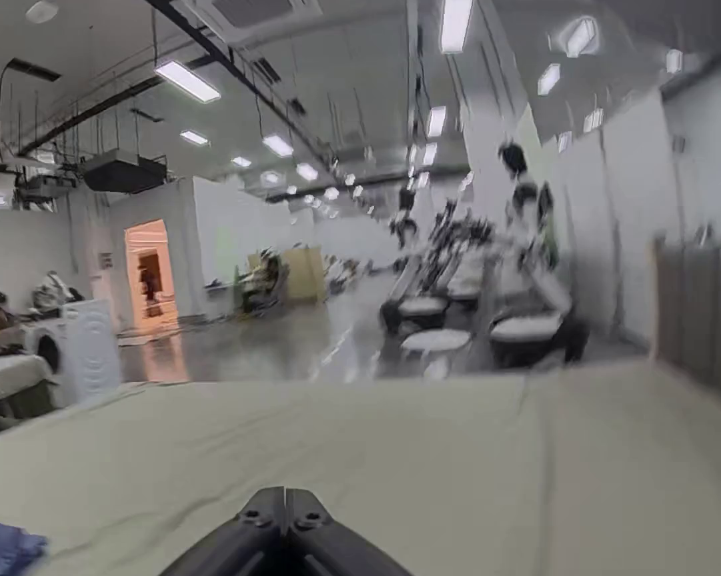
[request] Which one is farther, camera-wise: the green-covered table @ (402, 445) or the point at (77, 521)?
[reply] green-covered table @ (402, 445)
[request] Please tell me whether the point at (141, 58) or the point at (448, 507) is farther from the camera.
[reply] point at (141, 58)
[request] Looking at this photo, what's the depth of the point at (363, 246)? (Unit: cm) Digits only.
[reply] 810
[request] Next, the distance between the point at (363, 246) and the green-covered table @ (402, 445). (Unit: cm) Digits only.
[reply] 749
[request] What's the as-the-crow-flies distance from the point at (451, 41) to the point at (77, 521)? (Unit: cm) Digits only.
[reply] 547
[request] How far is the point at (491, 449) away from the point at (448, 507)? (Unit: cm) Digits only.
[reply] 20
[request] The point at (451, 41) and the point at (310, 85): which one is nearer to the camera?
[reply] point at (451, 41)
